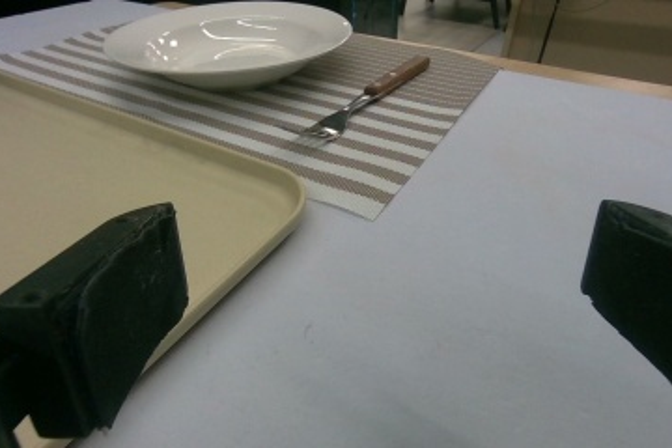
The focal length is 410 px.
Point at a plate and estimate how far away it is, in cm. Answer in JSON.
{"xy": [224, 45], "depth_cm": 41.1}
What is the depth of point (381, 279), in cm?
18.6
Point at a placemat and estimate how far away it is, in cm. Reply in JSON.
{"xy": [355, 172], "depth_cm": 25.1}
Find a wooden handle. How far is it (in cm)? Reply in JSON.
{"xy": [413, 68], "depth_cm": 36.6}
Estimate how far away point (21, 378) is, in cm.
5.5
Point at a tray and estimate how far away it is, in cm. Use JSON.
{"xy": [68, 163], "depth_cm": 25.3}
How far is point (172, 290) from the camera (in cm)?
8.1
